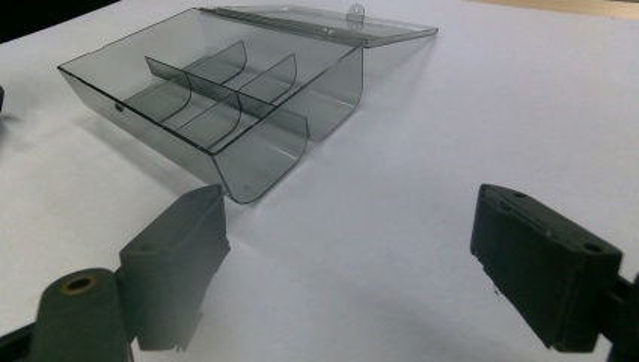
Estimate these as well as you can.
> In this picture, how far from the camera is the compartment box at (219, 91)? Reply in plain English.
The compartment box at (219, 91) is at a depth of 22.8 centimeters.
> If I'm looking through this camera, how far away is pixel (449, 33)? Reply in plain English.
The depth at pixel (449, 33) is 29.5 centimeters.
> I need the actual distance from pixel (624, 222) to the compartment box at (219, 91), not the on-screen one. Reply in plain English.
Going straight from pixel (624, 222) to the compartment box at (219, 91) covers 23.8 centimeters.
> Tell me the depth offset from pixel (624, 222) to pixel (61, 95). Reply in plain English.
Relative to pixel (624, 222), pixel (61, 95) is further back by 14.9 centimeters.
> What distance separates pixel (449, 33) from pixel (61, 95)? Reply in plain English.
Pixel (449, 33) and pixel (61, 95) are 36.0 centimeters apart.
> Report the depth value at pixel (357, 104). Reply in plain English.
As far as I can tell, pixel (357, 104) is 23.3 centimeters from the camera.
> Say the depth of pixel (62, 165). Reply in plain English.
The camera sees pixel (62, 165) at a depth of 22.5 centimeters.
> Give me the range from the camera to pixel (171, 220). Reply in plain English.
The image puts pixel (171, 220) at a depth of 7.5 centimeters.
